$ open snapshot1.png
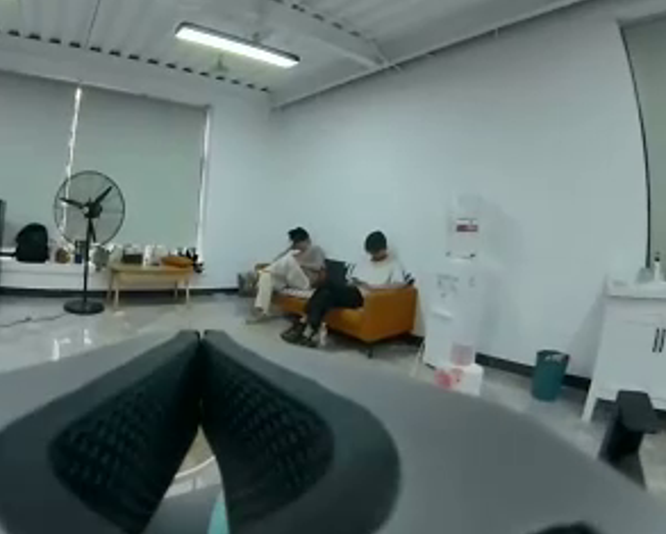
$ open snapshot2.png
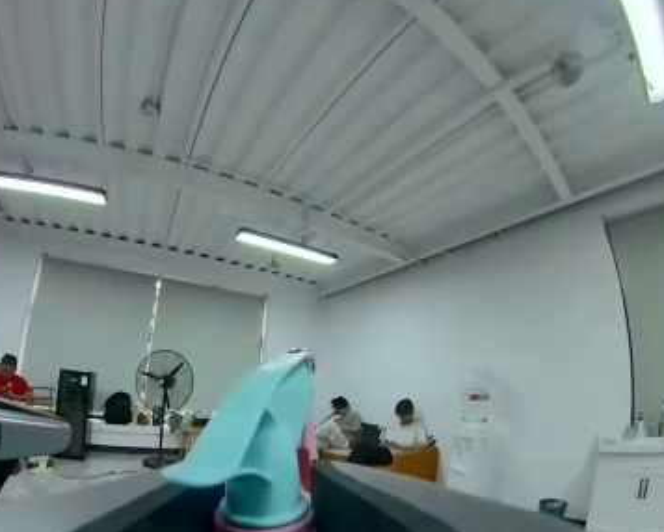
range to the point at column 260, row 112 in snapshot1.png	4.35 m
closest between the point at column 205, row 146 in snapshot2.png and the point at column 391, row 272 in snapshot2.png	The point at column 205, row 146 in snapshot2.png
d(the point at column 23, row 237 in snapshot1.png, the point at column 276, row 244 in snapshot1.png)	3.14 m
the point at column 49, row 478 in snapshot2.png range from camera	1.19 m
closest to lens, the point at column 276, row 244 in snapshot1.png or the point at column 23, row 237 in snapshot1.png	The point at column 23, row 237 in snapshot1.png
